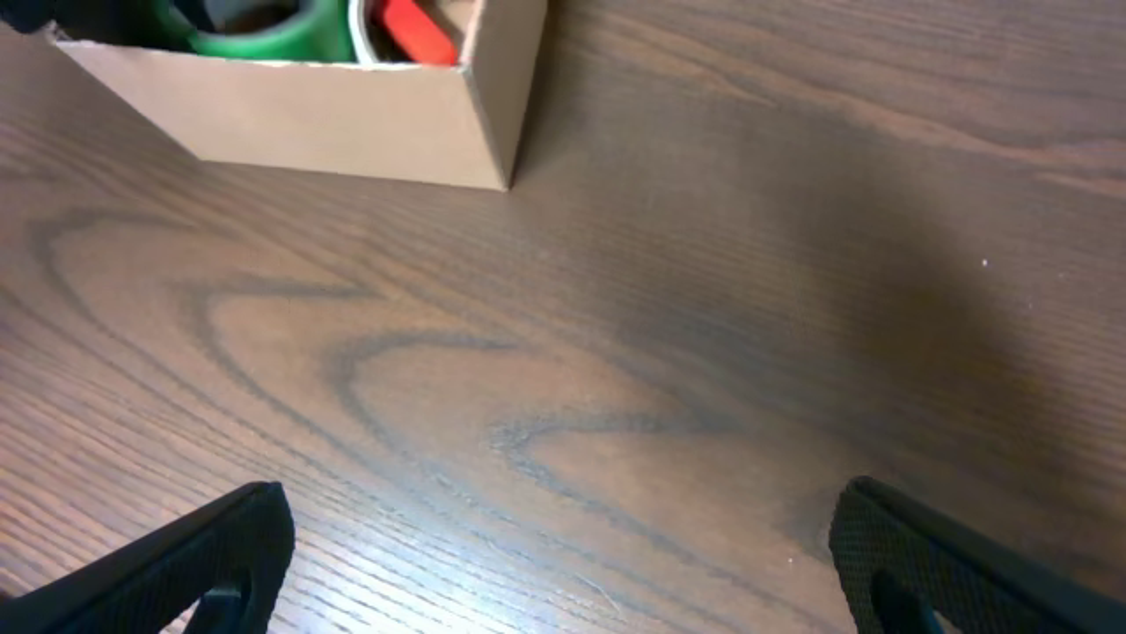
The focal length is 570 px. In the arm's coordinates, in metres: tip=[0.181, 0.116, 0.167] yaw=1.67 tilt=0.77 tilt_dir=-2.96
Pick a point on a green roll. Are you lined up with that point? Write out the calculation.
Green roll: at (259, 27)
Going straight down, the gripper lands at: (588, 517)
Offset right in the image ≈ -0.156 m
Offset up in the image ≈ 0.226 m
Image right, in the arm's axes = (cos(yaw), sin(yaw)) = (cos(1.67), sin(1.67)) = (-0.099, 0.995)
Image up, in the arm's axes = (-sin(yaw), cos(yaw)) = (-0.995, -0.099)
Move = offset right · image right + offset up · image up = -0.156 · (-0.099, 0.995) + 0.226 · (-0.995, -0.099) = (-0.209, -0.178) m
Goal = tip + move = (0.181, 0.116) + (-0.209, -0.178) = (-0.028, -0.062) m
Length of the move = √((-0.209)² + (-0.178)²) = 0.275 m
Lined up (within 0.02 m)? 0.275 ≥ 0.02, so no
